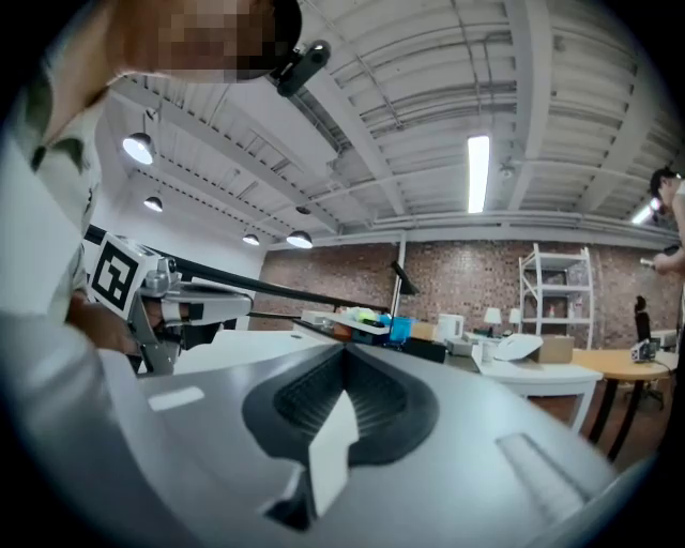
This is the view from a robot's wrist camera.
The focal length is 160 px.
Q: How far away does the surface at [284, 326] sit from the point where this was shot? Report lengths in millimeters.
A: 4408 mm
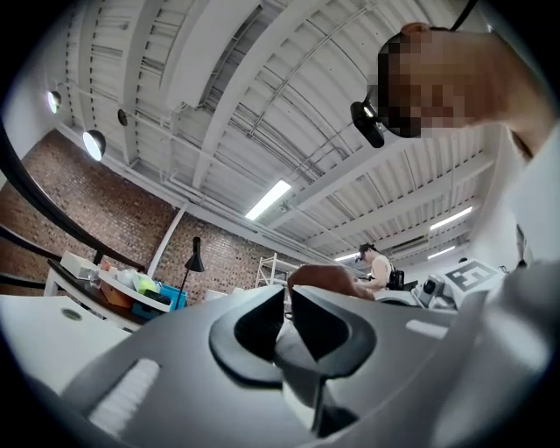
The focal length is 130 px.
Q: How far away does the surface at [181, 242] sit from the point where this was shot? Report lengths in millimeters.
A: 2288 mm
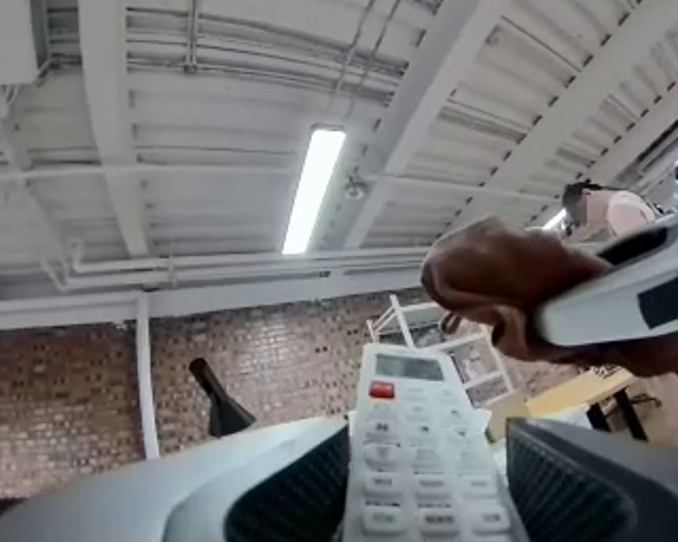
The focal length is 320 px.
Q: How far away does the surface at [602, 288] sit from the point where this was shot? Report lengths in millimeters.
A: 115 mm
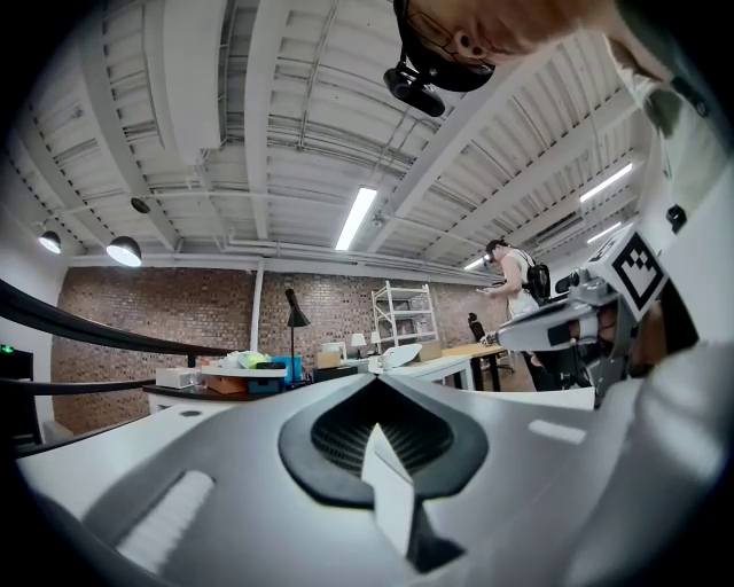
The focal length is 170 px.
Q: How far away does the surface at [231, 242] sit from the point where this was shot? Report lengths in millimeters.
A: 2260 mm
